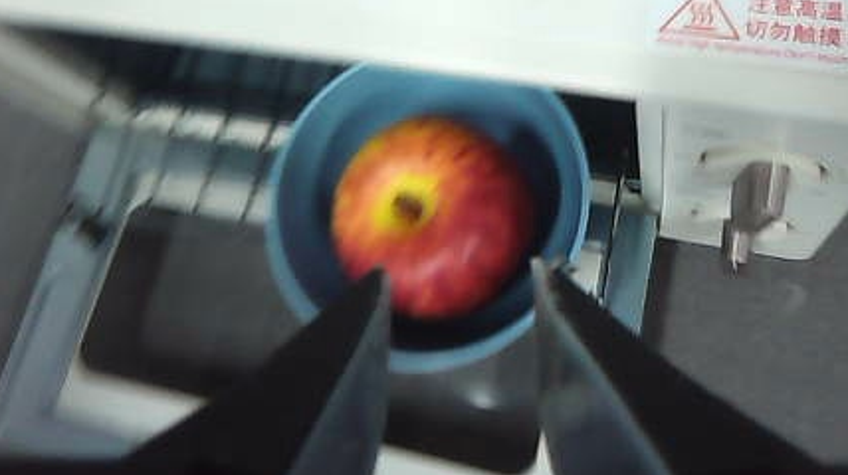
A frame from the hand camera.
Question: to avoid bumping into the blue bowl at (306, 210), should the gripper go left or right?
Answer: right

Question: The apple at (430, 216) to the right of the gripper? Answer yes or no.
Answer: no

